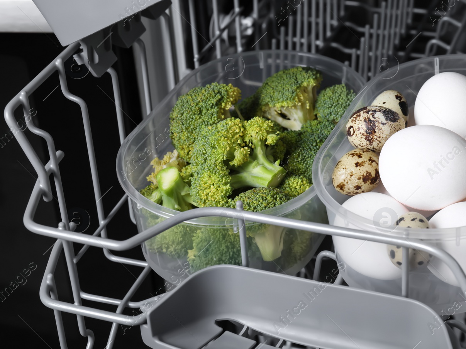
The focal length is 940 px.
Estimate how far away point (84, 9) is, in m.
0.492
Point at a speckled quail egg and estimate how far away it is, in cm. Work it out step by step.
Pixel: (411, 253)
Opposite edges: (407, 267), (414, 212)
Size in the image = sqrt((414 - 407)**2 + (267 - 212)**2) = 55 px
Real size ~ 2.9 cm
Depth = focal length * real size / size in the image = 940 * 2.9 / 55 = 49.6 cm
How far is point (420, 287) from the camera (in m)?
0.505
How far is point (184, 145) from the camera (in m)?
0.580
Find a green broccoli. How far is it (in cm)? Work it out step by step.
Pixel: (233, 161)
Opposite edges: (191, 193), (272, 128)
Size in the image = sqrt((272 - 191)**2 + (193 - 128)**2) = 104 px
Real size ~ 6.1 cm
Depth = focal length * real size / size in the image = 940 * 6.1 / 104 = 55.1 cm
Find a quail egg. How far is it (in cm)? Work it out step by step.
Pixel: (373, 127)
Opposite edges: (347, 136), (402, 117)
Size in the image = sqrt((402 - 347)**2 + (136 - 117)**2) = 58 px
Real size ~ 3.4 cm
Depth = focal length * real size / size in the image = 940 * 3.4 / 58 = 55.1 cm
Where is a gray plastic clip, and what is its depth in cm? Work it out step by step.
Pixel: (96, 52)
Opposite edges: (91, 73), (103, 29)
Size in the image = sqrt((103 - 91)**2 + (73 - 29)**2) = 46 px
Real size ~ 2.6 cm
Depth = focal length * real size / size in the image = 940 * 2.6 / 46 = 53.1 cm
